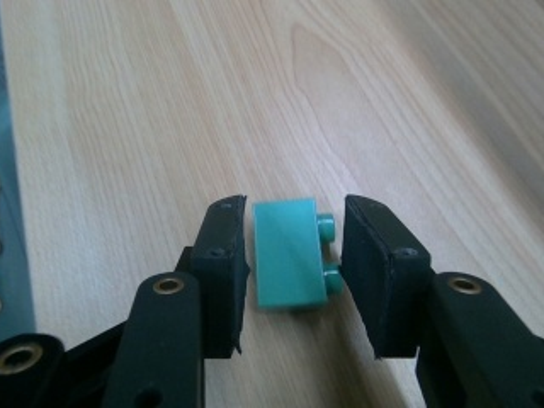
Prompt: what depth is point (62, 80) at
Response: Roughly 15.8 centimetres from the viewpoint.

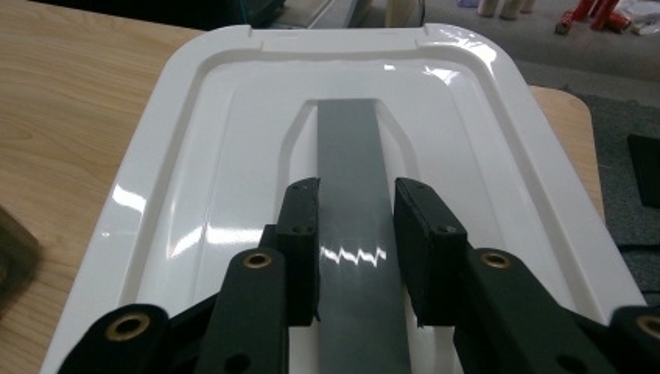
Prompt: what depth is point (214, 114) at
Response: Roughly 18.6 centimetres from the viewpoint.

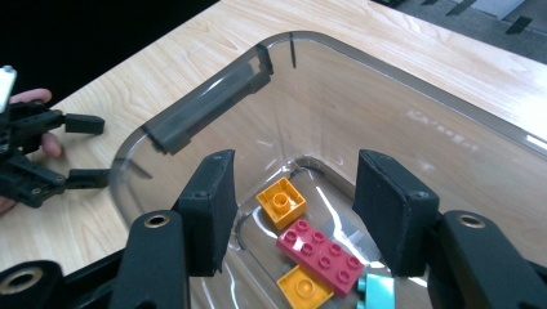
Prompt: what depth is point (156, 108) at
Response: Roughly 36.2 centimetres from the viewpoint.

